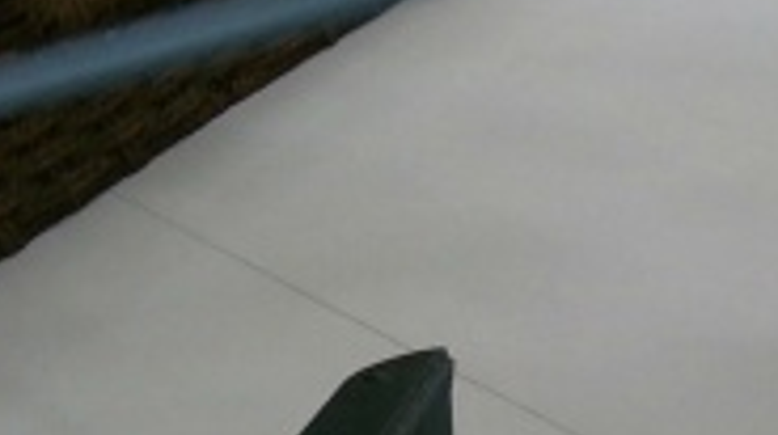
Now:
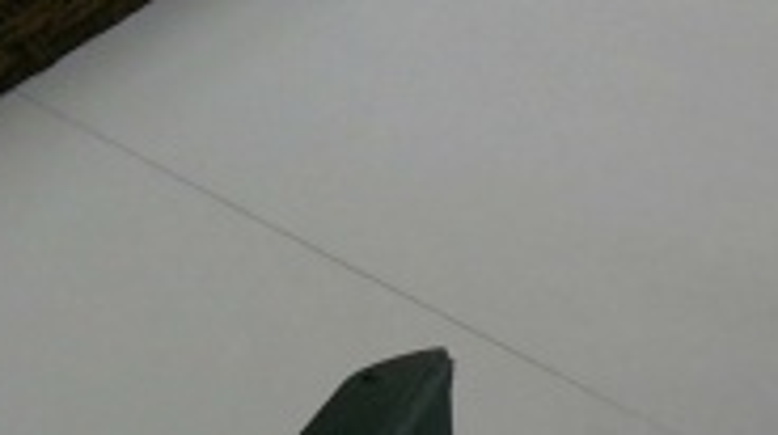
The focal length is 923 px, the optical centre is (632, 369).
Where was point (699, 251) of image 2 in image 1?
[750, 338]
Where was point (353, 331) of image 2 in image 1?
hidden
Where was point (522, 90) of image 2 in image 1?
[578, 186]
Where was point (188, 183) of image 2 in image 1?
[270, 276]
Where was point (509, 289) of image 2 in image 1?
[571, 375]
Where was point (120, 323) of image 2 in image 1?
[210, 408]
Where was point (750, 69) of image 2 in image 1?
out of view
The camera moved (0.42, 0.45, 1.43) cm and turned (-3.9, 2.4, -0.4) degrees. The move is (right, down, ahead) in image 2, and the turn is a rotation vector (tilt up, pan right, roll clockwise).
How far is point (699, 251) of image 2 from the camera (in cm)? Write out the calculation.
Same point in image 1: (750, 338)
Lens distortion: small
Without the rotation = (750, 338) rotated by (3.9, -2.4, 0.4) degrees = (712, 276)
Shift in y = 276 - 251 = 25 px
Pixels from centre = 276 - 369 = -93 px
Depth = (focal length * move down - pixels from centre * move ahead) / shift = (923 * 0.45 - (-93) * 1.43) / 25 = (415.35 - (-132.99)) / 25 = 548.34 / 25 = 21.9 cm
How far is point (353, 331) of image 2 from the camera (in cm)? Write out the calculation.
Same point in image 1: hidden, so can't triangulate
Estimated depth ≈ 22.5 cm
